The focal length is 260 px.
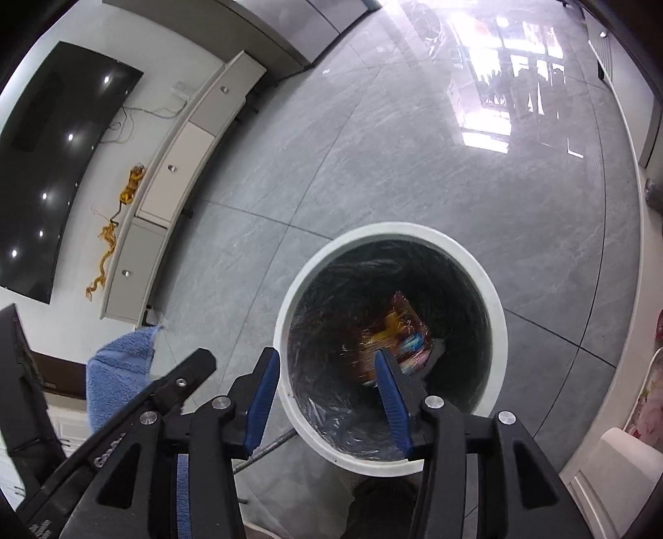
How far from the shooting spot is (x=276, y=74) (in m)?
1.173

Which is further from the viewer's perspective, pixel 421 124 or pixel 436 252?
pixel 421 124

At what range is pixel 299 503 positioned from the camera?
0.498 m

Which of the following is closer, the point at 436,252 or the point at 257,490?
the point at 436,252

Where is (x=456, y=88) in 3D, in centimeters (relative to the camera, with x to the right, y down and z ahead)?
(38.8, -60.3, 51.7)

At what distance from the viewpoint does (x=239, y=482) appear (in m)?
0.637

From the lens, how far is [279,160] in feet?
3.011

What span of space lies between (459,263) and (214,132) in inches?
58.54

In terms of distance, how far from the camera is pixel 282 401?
0.278 meters

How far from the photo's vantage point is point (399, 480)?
1.053ft

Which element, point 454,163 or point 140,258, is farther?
point 140,258

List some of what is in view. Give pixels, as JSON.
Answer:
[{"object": "bin", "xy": [468, 251]}, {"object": "brown snack wrapper", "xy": [393, 332]}]

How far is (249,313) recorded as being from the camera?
0.776 meters

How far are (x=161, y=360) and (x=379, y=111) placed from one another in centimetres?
158.4

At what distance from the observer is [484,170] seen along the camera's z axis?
443mm

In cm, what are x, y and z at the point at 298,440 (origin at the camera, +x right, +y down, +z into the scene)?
(-7.3, 38.0, 55.6)

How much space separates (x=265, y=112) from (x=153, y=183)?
74.6 centimetres

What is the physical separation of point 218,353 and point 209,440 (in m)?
0.870
